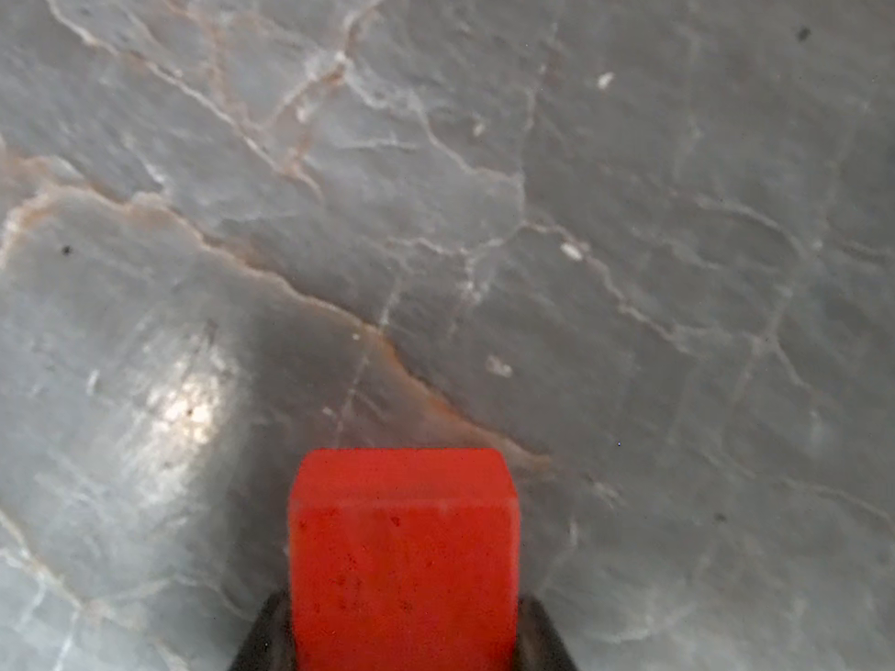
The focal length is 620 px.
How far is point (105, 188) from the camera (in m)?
0.082
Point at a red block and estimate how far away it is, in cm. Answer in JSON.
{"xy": [400, 520], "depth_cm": 7.6}
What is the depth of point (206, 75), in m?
0.081
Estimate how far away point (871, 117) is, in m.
0.086
